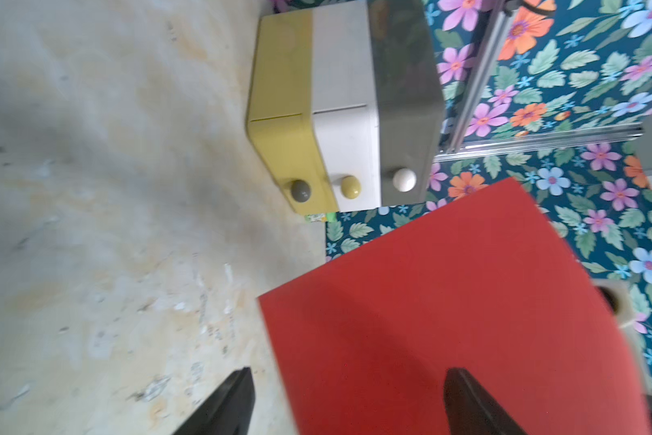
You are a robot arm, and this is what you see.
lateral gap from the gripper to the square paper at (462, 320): Right: 4.5 centimeters
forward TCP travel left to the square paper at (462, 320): 2.2 centimeters
